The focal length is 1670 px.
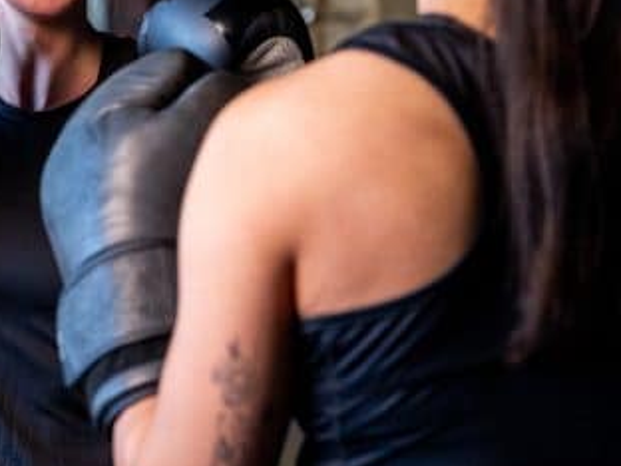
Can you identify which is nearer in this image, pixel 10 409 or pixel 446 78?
pixel 446 78

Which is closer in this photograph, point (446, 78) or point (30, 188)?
point (446, 78)

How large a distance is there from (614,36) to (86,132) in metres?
0.39

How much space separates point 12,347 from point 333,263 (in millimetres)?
806

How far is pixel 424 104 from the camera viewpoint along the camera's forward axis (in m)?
1.08

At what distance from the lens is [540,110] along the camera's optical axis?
3.55 feet

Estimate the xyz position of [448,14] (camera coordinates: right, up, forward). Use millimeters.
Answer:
(95, 149, 1138)

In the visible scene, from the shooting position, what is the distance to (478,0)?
3.74ft

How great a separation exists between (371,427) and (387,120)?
209 mm

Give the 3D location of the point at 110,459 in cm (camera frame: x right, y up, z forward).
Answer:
(-21, -24, 180)

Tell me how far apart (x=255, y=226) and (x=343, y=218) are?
56mm

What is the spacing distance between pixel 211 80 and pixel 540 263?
0.32 m

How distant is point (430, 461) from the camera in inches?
44.0

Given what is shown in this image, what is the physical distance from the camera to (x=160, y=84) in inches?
49.2

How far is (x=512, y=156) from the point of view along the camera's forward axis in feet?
3.57

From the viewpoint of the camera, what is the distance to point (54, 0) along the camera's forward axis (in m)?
1.84

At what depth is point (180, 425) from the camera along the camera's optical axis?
1135 mm

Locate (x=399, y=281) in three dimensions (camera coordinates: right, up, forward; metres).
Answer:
(0.06, -0.03, 1.08)

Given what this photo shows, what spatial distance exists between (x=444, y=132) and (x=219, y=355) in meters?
0.21

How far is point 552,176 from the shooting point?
1.08 metres
